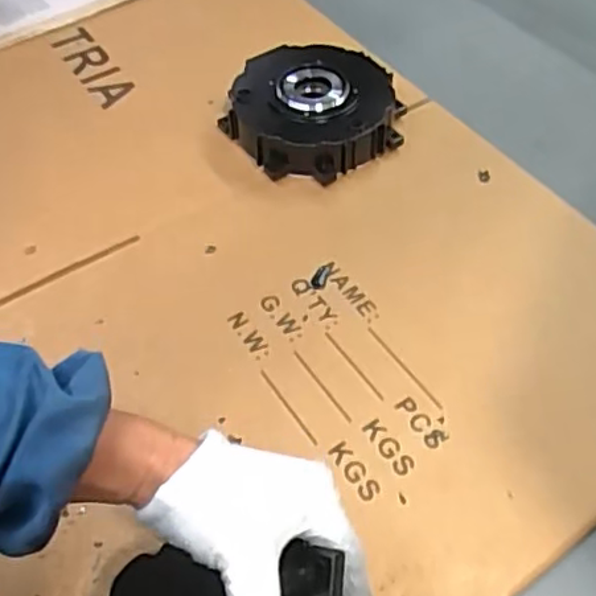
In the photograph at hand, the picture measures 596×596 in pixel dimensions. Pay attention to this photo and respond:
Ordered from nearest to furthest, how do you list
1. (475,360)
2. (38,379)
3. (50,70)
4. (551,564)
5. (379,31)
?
1. (38,379)
2. (551,564)
3. (475,360)
4. (50,70)
5. (379,31)

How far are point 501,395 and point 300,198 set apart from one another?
27.0 cm

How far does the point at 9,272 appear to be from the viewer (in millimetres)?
679

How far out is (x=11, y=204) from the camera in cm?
73.1

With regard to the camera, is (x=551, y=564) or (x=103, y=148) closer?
(x=551, y=564)

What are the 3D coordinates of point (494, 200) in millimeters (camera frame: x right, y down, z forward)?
(194, -98, 721)

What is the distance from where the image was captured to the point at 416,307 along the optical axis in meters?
0.648

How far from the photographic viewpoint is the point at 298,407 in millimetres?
599

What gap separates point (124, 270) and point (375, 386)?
0.824 feet

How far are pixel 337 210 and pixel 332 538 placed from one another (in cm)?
39.0

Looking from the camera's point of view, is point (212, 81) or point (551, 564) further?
point (212, 81)

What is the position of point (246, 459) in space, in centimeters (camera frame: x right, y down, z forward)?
(-2.6, 8.1, 39.5)

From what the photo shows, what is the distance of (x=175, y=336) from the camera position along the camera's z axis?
64.1 cm

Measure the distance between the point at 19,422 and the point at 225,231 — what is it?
1.182ft

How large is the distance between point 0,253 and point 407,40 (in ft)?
1.892

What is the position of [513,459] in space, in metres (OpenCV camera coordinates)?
(0.160, 0.117, 0.561)

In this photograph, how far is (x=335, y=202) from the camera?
0.724 metres

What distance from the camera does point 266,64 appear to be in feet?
2.522

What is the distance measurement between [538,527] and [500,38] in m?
0.608

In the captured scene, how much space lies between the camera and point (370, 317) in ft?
2.114

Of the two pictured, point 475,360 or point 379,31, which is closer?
point 475,360

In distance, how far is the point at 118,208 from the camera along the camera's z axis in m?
0.723

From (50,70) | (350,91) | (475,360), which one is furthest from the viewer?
(50,70)
